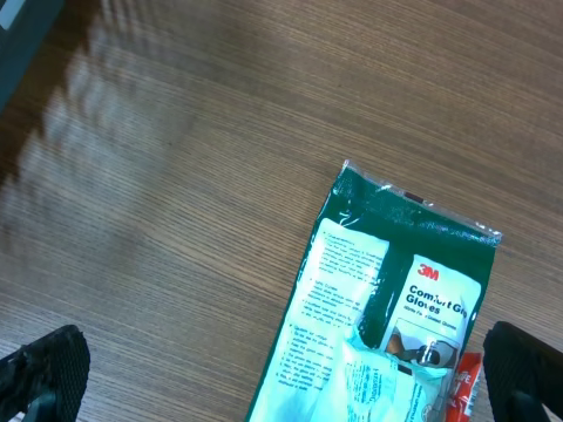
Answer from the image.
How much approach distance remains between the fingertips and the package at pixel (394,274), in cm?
15.2cm.

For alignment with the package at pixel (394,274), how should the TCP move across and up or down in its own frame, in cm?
Right by 7.6cm, then down by 8.6cm.

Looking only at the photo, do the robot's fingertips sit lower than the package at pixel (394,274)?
Yes.

